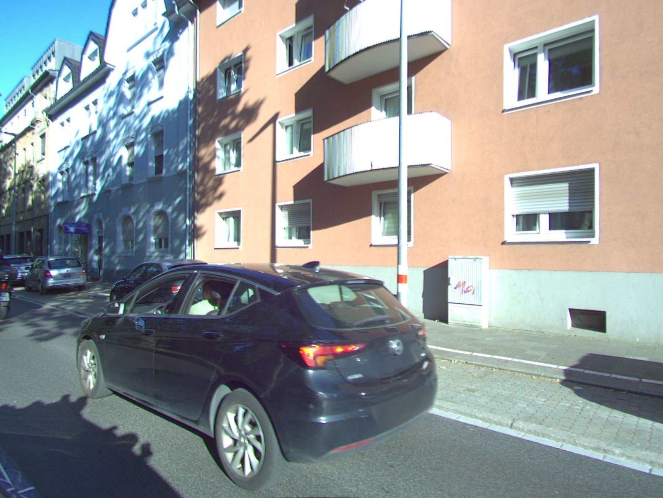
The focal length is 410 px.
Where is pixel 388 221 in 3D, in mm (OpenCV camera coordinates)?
(1490, -711, 10958)

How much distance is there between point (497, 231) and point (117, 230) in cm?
1946

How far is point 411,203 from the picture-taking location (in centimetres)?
1047

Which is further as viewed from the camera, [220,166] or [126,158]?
[126,158]

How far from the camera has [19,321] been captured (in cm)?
959

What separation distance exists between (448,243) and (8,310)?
10.2 m

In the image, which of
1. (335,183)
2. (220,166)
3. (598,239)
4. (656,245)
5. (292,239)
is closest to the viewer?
(656,245)

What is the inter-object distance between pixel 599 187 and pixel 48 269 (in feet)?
60.6

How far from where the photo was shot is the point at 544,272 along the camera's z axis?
804 centimetres

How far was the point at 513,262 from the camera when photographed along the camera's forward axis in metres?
8.42

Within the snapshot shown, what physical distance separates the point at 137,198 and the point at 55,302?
23.2ft

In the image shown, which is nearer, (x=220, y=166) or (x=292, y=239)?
(x=292, y=239)

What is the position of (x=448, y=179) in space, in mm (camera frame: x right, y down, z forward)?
(2606, -1523, 9317)

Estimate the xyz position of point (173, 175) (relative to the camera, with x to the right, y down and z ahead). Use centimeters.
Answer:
(-683, -308, 1764)

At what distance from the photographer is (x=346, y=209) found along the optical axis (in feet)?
36.8

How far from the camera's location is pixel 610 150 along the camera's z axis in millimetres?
7384

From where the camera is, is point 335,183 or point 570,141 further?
point 335,183

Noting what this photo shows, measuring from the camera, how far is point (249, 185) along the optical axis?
45.9 ft

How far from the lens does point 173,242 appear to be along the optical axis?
57.6ft

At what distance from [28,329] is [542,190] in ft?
35.8

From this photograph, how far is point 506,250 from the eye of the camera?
27.9 ft

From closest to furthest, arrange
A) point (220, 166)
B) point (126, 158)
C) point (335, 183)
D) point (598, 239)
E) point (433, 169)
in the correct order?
1. point (598, 239)
2. point (433, 169)
3. point (335, 183)
4. point (220, 166)
5. point (126, 158)

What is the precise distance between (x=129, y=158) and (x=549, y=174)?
1977 centimetres
